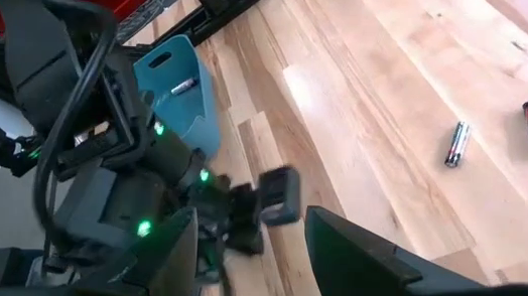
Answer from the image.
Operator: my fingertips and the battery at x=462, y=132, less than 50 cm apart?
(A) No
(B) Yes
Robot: B
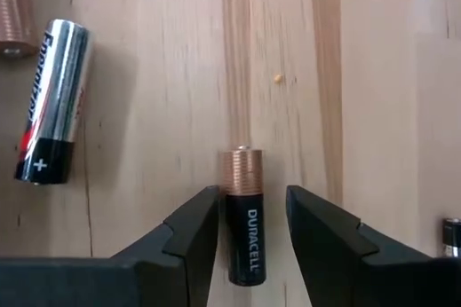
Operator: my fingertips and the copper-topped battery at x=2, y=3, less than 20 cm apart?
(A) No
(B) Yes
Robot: B
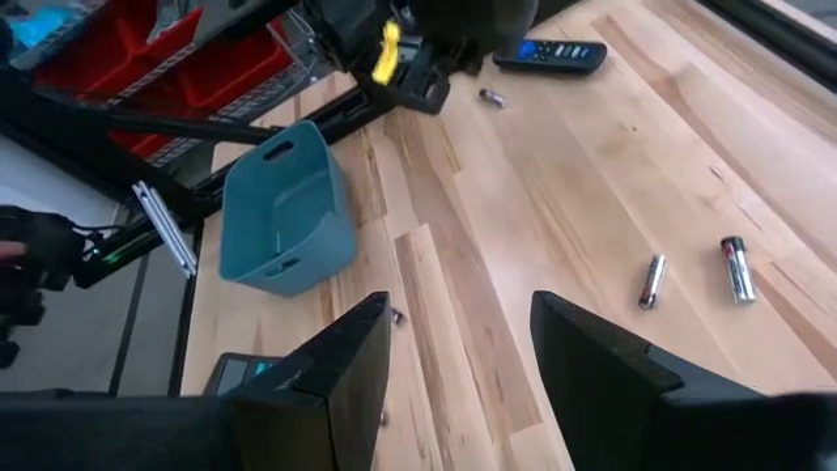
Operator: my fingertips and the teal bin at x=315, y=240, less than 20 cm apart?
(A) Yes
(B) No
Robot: B
